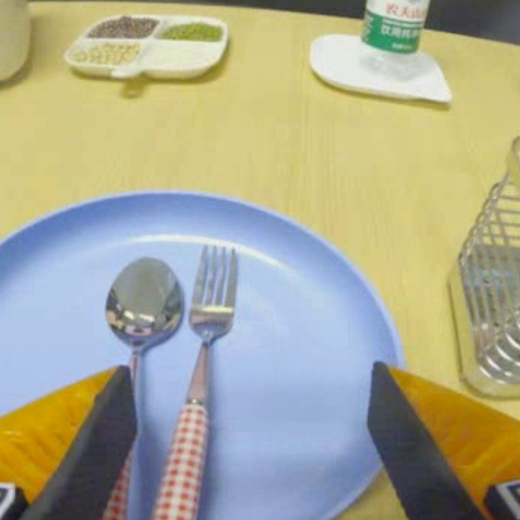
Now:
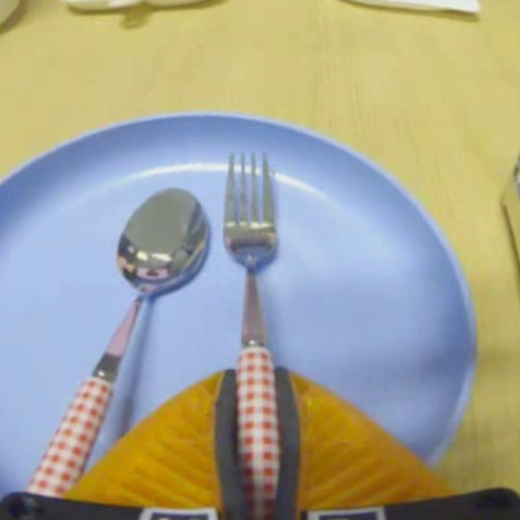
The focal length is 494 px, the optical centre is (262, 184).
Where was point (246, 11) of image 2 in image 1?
[236, 89]
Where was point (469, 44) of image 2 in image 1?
[437, 133]
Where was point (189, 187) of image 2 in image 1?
[170, 260]
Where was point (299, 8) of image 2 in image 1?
[284, 90]
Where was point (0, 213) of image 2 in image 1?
[6, 265]
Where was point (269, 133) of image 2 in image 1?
[245, 214]
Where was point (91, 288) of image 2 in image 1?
[81, 336]
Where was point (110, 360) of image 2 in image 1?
hidden
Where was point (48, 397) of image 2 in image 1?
hidden
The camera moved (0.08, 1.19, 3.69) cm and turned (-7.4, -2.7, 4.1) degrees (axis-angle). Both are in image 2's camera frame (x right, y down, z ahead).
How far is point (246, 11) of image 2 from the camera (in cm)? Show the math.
Match in image 1: (236, 89)
Lens distortion: too large to triangulate
Depth by eye ≈ 39.1 cm
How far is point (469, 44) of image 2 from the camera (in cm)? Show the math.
Match in image 1: (437, 133)
Lens distortion: too large to triangulate
Depth by eye ≈ 35.0 cm
